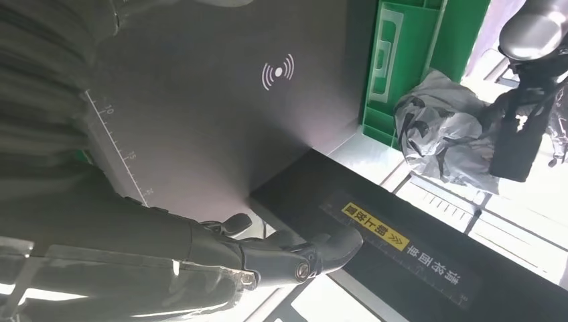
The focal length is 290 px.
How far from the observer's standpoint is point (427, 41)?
40.7cm

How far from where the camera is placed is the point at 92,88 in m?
0.21

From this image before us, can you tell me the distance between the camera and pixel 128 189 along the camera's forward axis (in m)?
0.26
